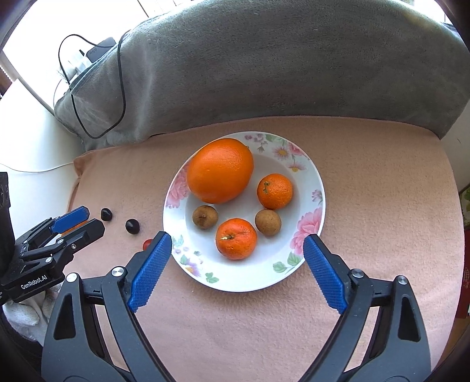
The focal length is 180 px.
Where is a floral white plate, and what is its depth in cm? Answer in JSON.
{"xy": [276, 256], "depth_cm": 15.9}
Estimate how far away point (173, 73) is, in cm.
16.8
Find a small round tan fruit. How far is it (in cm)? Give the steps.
Pixel: (266, 219)
Edges: (258, 212), (278, 232)
Size in pixels = √((278 − 258)² + (232 − 212)²) = 28 px
Actual size ≈ 2.8 cm
Depth = focal length × actual size ÷ size in pixels = 180 × 2.8 ÷ 28 = 18.0 cm
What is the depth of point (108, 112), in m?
0.24
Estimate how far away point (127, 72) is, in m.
0.18
